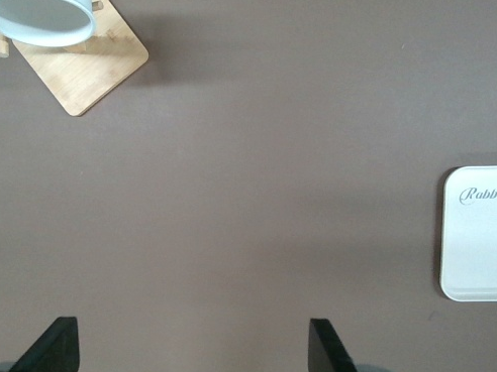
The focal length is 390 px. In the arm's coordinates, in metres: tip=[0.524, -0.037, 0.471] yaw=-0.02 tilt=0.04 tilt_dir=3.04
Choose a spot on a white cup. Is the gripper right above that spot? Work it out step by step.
White cup: at (38, 5)
Spot straight below the gripper: (224, 205)
Gap right in the image ~ -0.161 m
Gap up in the image ~ 0.220 m
Image right, in the arm's axes = (cos(yaw), sin(yaw)) = (cos(-0.02), sin(-0.02)) = (1.000, -0.020)
Image up, in the arm's axes = (-sin(yaw), cos(yaw)) = (0.020, 1.000)
Move = gap right * image right + gap up * image up = -0.161 * (1.000, -0.020) + 0.220 * (0.020, 1.000) = (-0.157, 0.223) m
Goal = tip + move = (0.524, -0.037) + (-0.157, 0.223) = (0.367, 0.186) m
Length of the move = sqrt((-0.157)**2 + 0.223**2) = 0.273 m
Lined up (within 0.02 m)? 0.273 >= 0.02, so no
